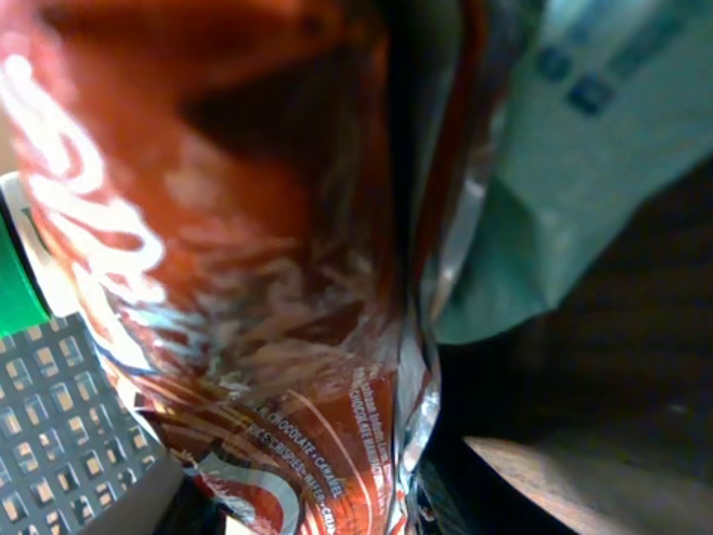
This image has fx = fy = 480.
What is the fingertip distance to the red wrapper @ (222, 268)?
~2.1 in
